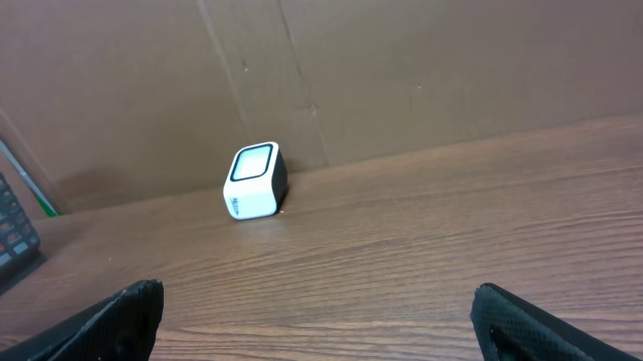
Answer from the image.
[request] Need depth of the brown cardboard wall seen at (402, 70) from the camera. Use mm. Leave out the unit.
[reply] 547
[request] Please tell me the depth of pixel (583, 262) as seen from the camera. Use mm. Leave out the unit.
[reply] 297
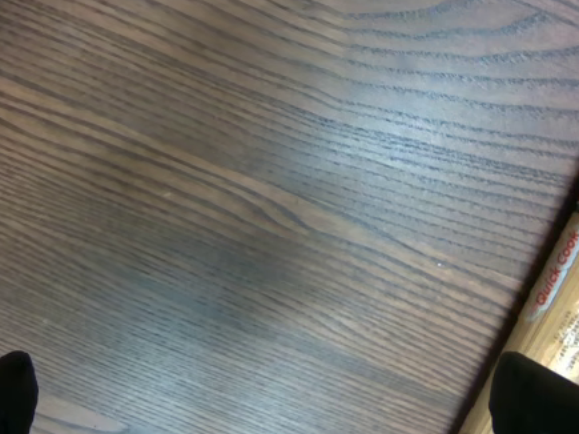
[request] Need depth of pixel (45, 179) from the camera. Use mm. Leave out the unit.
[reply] 217
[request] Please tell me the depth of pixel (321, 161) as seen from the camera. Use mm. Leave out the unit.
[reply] 220
